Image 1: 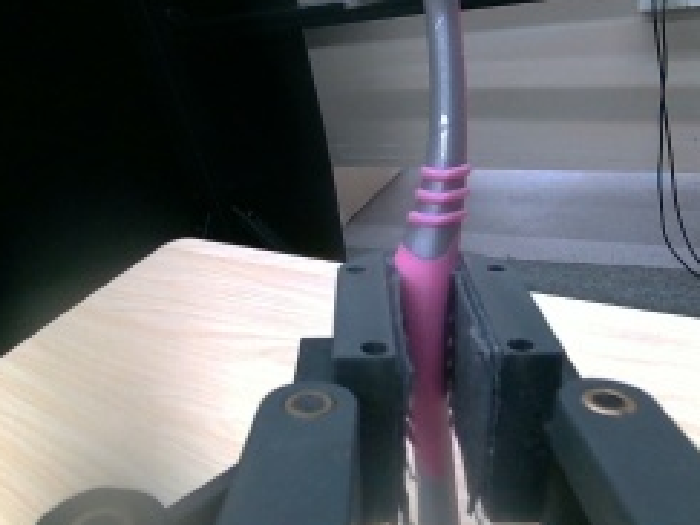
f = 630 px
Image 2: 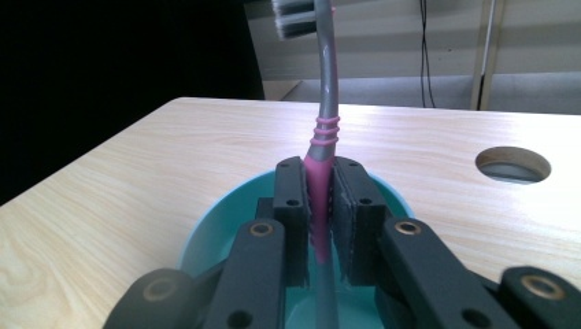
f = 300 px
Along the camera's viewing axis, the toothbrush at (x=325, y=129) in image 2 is 10.0 cm out.
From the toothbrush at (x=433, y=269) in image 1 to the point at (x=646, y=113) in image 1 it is 132.6 cm.
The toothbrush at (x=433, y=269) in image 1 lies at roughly 10.3 cm from the camera.
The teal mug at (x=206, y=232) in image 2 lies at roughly 12.5 cm from the camera.
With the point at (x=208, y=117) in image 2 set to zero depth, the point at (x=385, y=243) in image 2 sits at -39.5 cm.
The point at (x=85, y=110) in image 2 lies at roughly 100.9 cm from the camera.
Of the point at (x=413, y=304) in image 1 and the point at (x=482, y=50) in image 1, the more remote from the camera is the point at (x=482, y=50) in image 1.
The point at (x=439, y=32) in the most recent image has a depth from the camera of 114.5 cm.
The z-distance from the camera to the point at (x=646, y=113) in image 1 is 125.2 cm.
